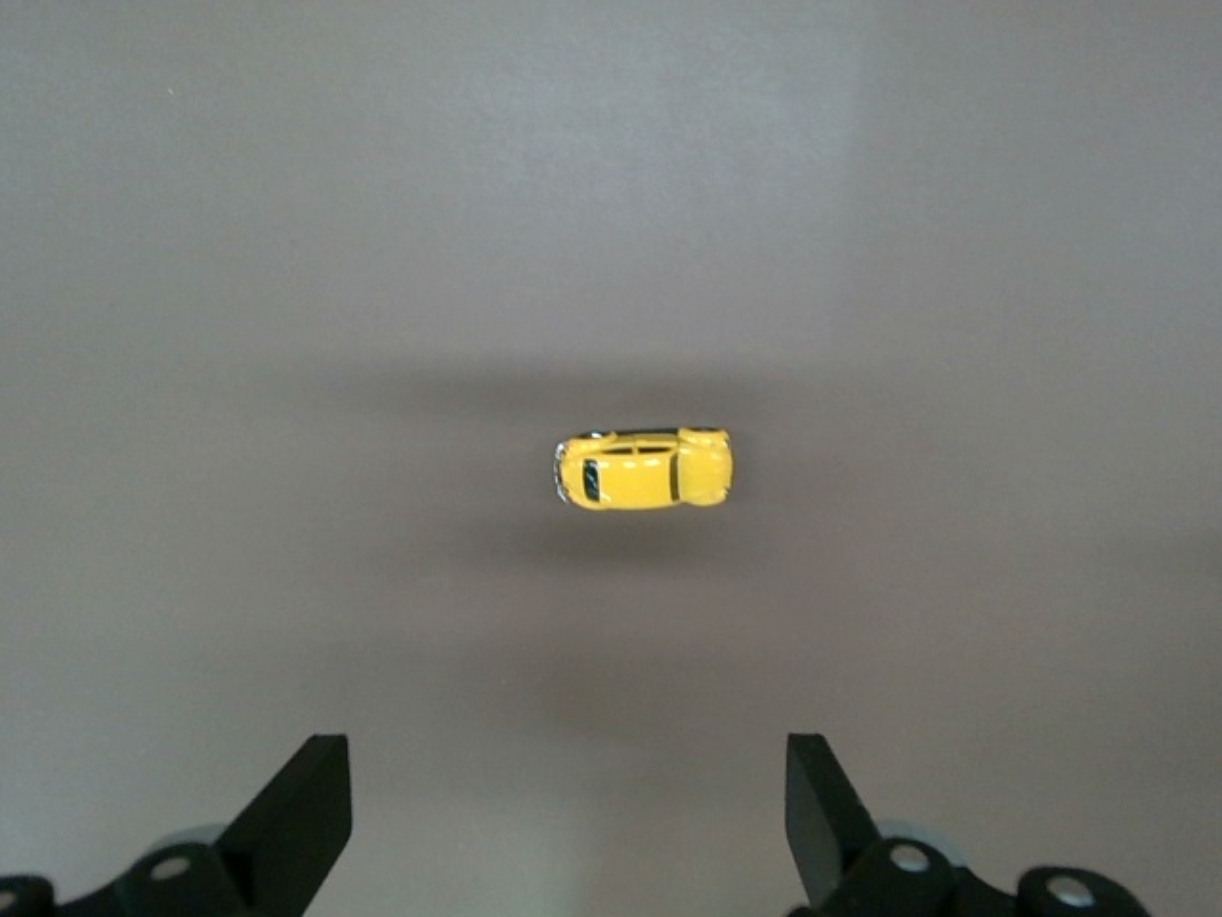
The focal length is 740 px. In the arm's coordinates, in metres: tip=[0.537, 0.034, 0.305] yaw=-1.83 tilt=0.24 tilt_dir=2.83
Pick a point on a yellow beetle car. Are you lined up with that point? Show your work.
Yellow beetle car: at (644, 470)
Going straight down, the gripper lands at: (604, 403)
Error right in the picture ≈ 0.023 m
Error up in the picture ≈ -0.032 m
Picture right, in the arm's axes = (cos(yaw), sin(yaw)) = (cos(-1.83), sin(-1.83)) = (-0.256, -0.967)
Picture up, in the arm's axes = (-sin(yaw), cos(yaw)) = (0.967, -0.256)
Move = error right · picture right + error up · picture up = 0.023 · (-0.256, -0.967) + (-0.032) · (0.967, -0.256) = (-0.037, -0.014) m
Target = tip + move = (0.537, 0.034) + (-0.037, -0.014) = (0.500, 0.020) m
Distance to move = √((-0.037)² + (-0.014)²) = 0.040 m
Lined up (within 0.02 m)? 0.040 ≥ 0.02, so no
